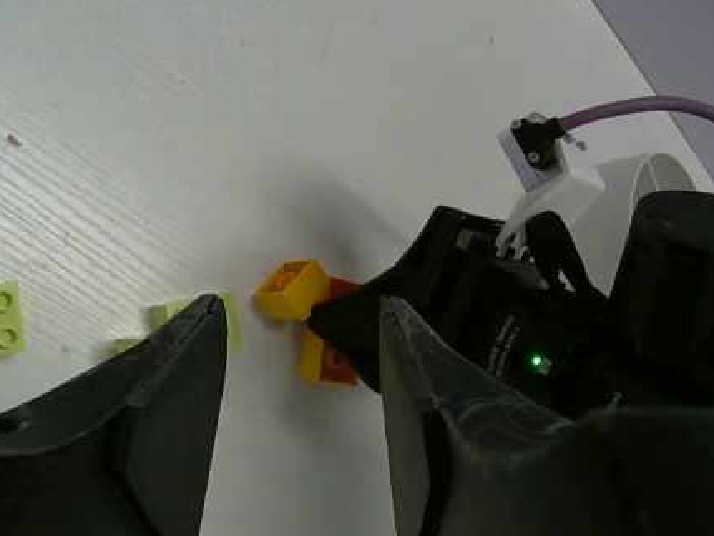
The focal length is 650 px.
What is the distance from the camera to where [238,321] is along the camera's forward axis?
379mm

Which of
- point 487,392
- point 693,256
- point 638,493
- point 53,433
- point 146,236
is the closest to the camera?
point 638,493

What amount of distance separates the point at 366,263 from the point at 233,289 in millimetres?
106

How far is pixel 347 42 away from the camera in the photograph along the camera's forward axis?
0.45 metres

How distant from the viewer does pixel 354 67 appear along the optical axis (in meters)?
0.45

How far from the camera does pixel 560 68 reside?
2.078 ft

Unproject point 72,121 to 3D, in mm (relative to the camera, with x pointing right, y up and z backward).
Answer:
(-145, 75, -322)

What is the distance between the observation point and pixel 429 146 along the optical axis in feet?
1.64

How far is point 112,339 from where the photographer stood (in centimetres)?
32.9

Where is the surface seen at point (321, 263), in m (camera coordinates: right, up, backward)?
(-0.023, 0.004, -0.422)

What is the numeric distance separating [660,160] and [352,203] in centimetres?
28.6

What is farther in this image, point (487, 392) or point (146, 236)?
point (146, 236)

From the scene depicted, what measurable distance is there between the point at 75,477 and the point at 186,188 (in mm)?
314

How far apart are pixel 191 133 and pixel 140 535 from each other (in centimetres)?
31.3

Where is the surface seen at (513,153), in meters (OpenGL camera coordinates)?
(0.078, 0.057, -0.326)

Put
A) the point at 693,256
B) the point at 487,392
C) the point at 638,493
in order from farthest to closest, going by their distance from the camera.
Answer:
the point at 693,256 > the point at 487,392 > the point at 638,493

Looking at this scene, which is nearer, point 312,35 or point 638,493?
point 638,493

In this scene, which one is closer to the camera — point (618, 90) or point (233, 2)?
point (233, 2)

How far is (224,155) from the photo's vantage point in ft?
1.25

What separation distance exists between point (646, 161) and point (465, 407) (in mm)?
505

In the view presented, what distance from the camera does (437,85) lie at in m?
0.51

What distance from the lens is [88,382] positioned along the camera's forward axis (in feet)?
0.30

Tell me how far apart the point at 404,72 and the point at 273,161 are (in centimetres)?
14.7
